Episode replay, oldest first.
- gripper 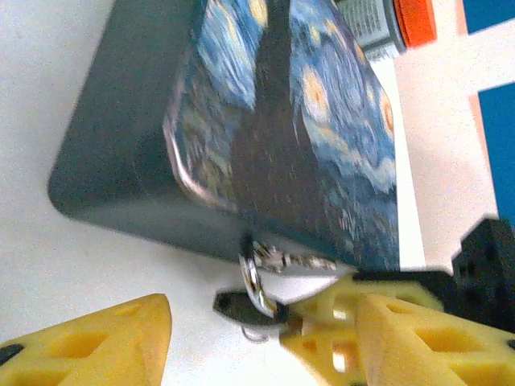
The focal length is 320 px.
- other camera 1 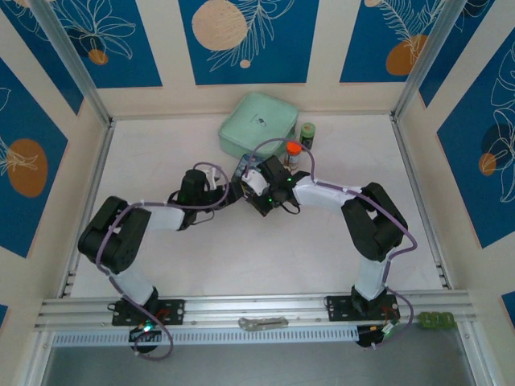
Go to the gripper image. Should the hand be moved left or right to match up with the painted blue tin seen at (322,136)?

It's right for the painted blue tin seen at (322,136).

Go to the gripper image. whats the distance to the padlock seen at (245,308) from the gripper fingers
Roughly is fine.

The fingertips are 3 cm from the padlock seen at (245,308).

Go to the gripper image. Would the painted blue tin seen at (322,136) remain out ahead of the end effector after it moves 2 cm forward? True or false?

True

